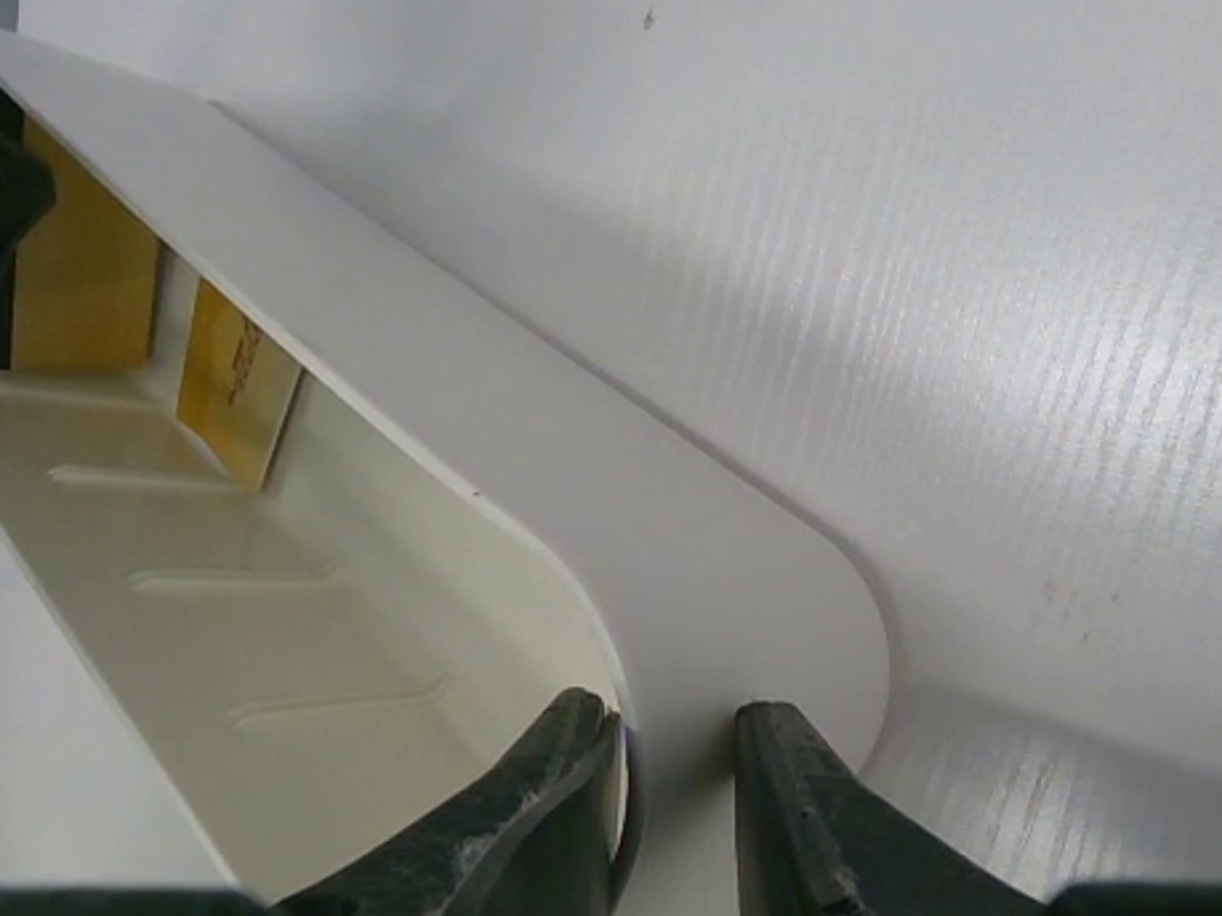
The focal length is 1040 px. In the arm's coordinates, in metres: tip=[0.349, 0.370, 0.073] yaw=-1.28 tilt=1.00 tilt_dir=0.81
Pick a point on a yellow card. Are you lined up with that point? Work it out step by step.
Yellow card: at (238, 374)
Spot straight below the gripper: (868, 699)
Offset right in the picture ~ -0.201 m
Offset up in the picture ~ 0.079 m
Picture right, in the arm's axes = (cos(yaw), sin(yaw)) = (cos(-1.28), sin(-1.28)) = (0.287, -0.958)
Picture up, in the arm's axes = (-sin(yaw), cos(yaw)) = (0.958, 0.287)
Move = offset right * picture right + offset up * picture up = -0.201 * (0.287, -0.958) + 0.079 * (0.958, 0.287) = (0.018, 0.215) m
New position = tip + move = (0.349, 0.370) + (0.018, 0.215) = (0.367, 0.585) m
Distance to move = sqrt(0.018**2 + 0.215**2) = 0.216 m
Lined up (within 0.02 m)? 0.216 >= 0.02, so no
